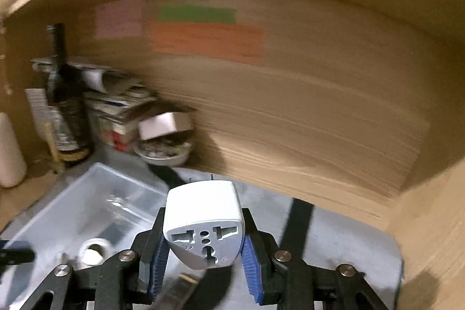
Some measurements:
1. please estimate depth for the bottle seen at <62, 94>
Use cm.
28.8 cm.
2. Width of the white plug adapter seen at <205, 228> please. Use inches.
1.4 in.
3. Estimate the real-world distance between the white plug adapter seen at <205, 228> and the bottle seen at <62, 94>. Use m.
0.332 m.
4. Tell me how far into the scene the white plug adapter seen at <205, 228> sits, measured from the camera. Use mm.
93 mm.
